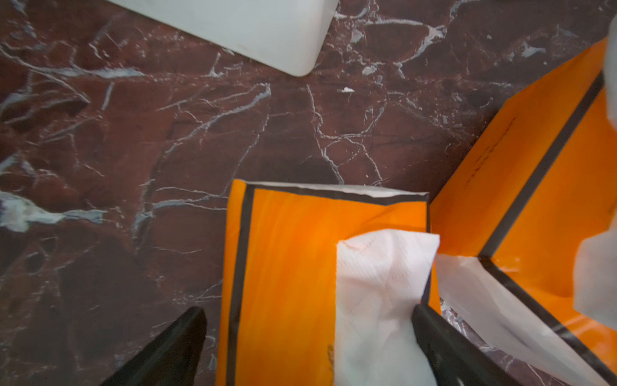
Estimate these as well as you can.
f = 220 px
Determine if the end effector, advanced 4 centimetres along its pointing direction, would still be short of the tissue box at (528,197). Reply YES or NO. NO
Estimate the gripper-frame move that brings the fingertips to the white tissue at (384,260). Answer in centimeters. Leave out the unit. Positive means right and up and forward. 2.9, 2.8, 0.1
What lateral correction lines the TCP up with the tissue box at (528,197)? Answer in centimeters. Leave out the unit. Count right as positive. 9.7
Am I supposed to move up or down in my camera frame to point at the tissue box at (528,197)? up
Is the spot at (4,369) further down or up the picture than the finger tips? down
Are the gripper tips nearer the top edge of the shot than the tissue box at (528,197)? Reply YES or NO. NO
